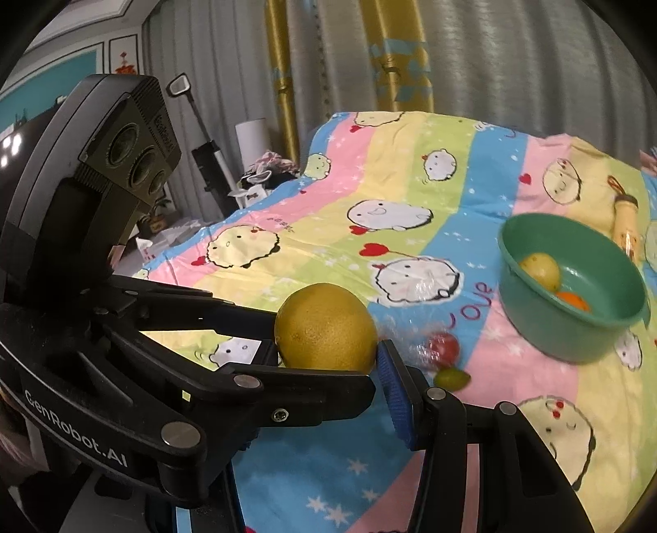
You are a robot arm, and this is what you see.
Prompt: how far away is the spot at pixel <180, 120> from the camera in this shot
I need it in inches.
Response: Somewhere near 55.9 in.

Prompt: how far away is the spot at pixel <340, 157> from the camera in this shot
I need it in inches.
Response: Somewhere near 23.9 in.

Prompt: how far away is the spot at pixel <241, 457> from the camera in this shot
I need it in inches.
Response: Somewhere near 5.6 in.

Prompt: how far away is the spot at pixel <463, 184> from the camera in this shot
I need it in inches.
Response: Somewhere near 17.7 in.

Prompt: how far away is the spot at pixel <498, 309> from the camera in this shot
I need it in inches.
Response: Somewhere near 9.1 in.

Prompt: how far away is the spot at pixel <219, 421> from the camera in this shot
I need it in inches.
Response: Somewhere near 1.8 in.

